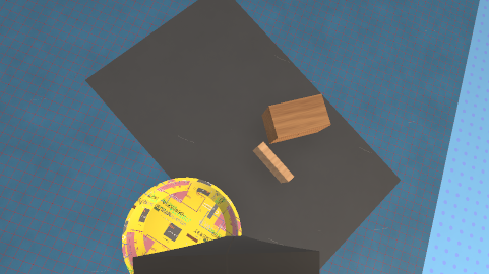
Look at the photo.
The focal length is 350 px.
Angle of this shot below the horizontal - 79°
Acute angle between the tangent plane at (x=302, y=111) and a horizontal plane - 0°
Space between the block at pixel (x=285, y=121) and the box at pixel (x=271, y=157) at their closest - 0.7 in
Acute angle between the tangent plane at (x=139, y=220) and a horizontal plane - 75°
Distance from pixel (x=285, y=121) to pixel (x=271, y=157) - 2.3 in
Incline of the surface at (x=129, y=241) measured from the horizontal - 80°
